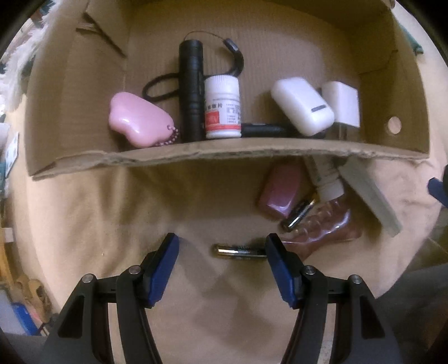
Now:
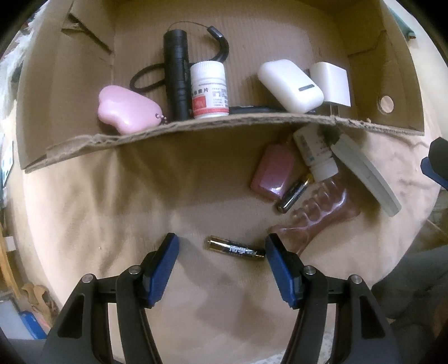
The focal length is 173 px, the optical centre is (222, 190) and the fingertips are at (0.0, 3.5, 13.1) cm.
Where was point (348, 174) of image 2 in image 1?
[353, 195]
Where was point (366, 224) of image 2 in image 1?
[366, 244]
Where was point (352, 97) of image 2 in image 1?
[361, 118]
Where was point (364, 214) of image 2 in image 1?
[365, 234]
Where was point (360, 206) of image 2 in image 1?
[362, 227]
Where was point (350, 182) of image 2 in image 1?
[354, 203]
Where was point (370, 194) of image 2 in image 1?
[372, 215]
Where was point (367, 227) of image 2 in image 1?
[368, 247]
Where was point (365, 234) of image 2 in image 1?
[365, 254]
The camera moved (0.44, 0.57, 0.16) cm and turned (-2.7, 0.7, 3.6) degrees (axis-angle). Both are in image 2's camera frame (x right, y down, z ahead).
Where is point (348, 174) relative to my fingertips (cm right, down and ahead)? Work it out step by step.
Same point in image 1: (353, 195)
Lens distortion: too large to triangulate
Estimated depth ≈ 13.7 cm
Right of the camera ≈ 12.5 cm
Down from the camera ≈ -1.6 cm
Offset = (right, down, depth) - fingertips = (12.5, -1.6, 13.7) - (0.0, 3.5, 13.1) = (12.5, -5.1, 0.6) cm
Would the fingertips close on that exact spot? no
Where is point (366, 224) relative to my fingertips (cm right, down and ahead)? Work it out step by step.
Same point in image 1: (366, 244)
Lens distortion: too large to triangulate
Estimated depth ≈ 13.7 cm
Right of the camera ≈ 15.7 cm
Down from the camera ≈ 3.7 cm
Offset = (right, down, depth) - fingertips = (15.7, 3.7, 13.7) - (0.0, 3.5, 13.1) = (15.7, 0.2, 0.6) cm
Would the fingertips close on that exact spot? no
